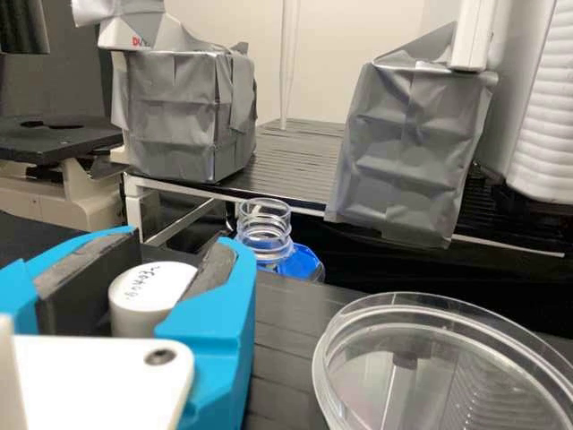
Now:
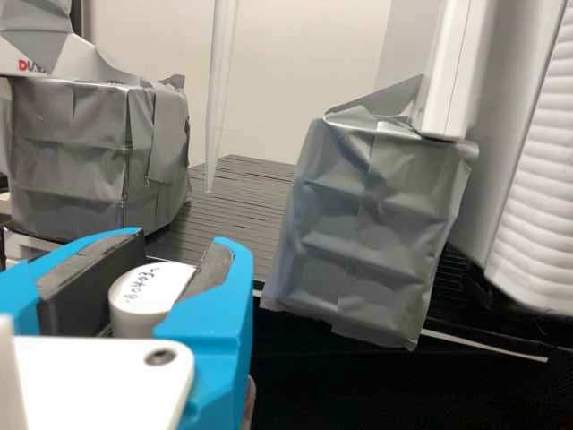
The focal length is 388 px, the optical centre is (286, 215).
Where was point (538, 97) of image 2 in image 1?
[548, 31]
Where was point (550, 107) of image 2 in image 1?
[556, 39]
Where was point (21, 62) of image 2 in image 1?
[134, 39]
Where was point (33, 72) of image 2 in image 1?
[142, 46]
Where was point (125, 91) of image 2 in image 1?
[214, 56]
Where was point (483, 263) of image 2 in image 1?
[506, 173]
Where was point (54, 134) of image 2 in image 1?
[161, 95]
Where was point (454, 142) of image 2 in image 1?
[477, 73]
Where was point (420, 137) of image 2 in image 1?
[450, 71]
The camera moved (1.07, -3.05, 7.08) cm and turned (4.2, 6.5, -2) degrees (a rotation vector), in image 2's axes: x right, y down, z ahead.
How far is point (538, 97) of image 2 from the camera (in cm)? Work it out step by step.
Match in image 1: (548, 31)
Lens distortion: small
With the camera's turn undone = (548, 31) rotated by (-4.2, -6.5, 2) degrees = (487, 83)
Parallax in x = 487 - 538 = -51 px
Pixels from centre = 487 - 286 = 201 px
Depth = (focal length * move right - pixels from centre * move ahead) / parallax = (388 * 1.07 - 201 * 7.08) / (-51) = (415.16 - 1423.08) / (-51) = -1007.92 / (-51) = 19.8 cm
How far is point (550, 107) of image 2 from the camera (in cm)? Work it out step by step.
Match in image 1: (556, 39)
Lens distortion: small
With the camera's turn undone = (556, 39) rotated by (-4.2, -6.5, 2) degrees = (494, 90)
Parallax in x = 494 - 550 = -56 px
Pixels from centre = 494 - 286 = 208 px
Depth = (focal length * move right - pixels from centre * move ahead) / parallax = (388 * 1.07 - 208 * 7.08) / (-56) = (415.16 - 1472.64) / (-56) = -1057.48 / (-56) = 18.9 cm
